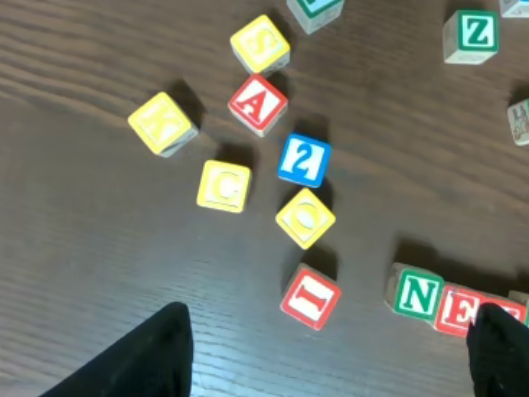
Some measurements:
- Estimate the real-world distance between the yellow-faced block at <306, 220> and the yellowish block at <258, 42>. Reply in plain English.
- 12 centimeters
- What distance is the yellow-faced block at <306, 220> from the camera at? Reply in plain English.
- That's 31 centimeters.
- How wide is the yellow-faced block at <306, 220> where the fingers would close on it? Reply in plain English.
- Just about 3 centimeters.
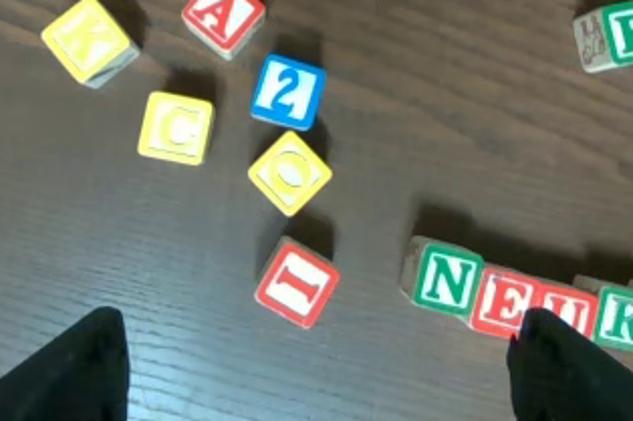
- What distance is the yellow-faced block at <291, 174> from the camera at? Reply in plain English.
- That's 31 centimeters.
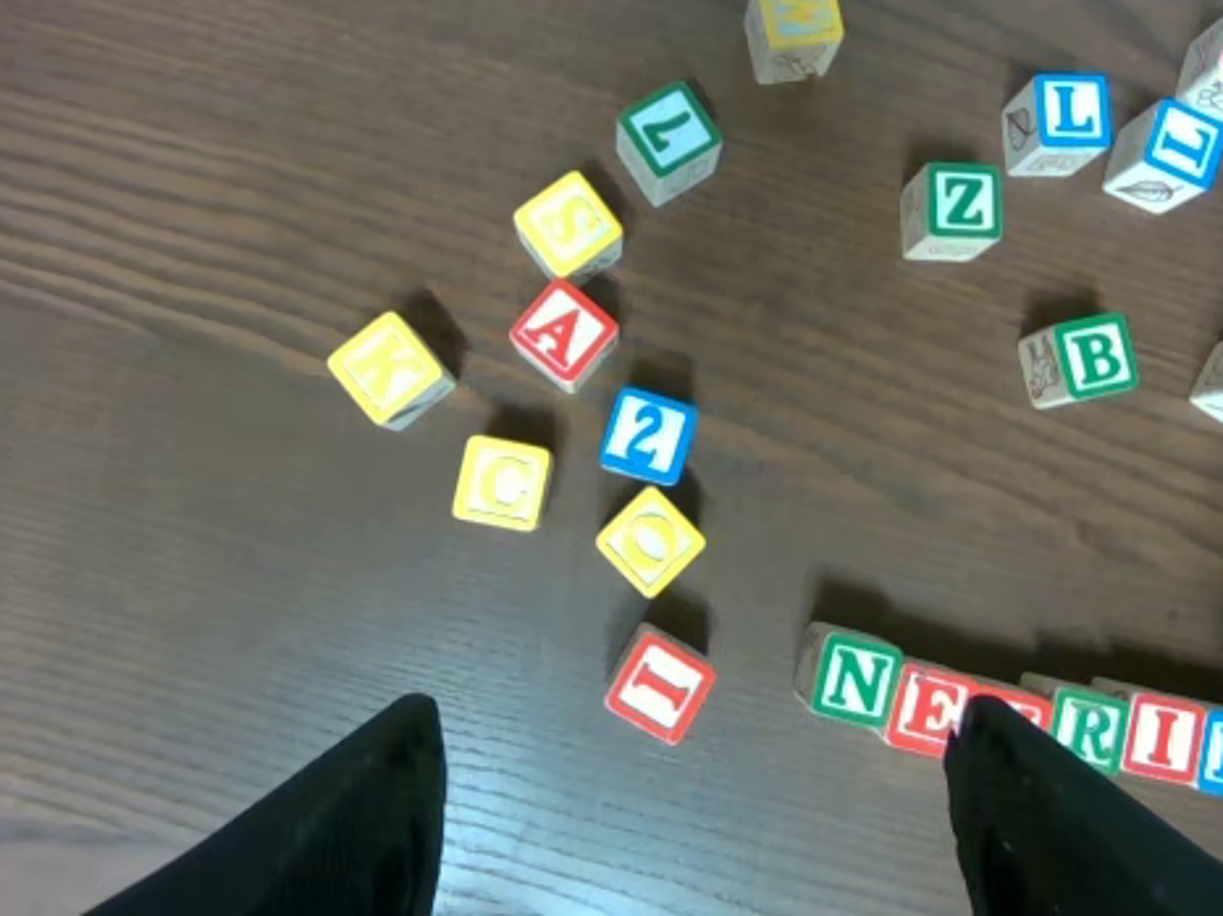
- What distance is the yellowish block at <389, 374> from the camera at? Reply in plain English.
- That's 30 centimeters.
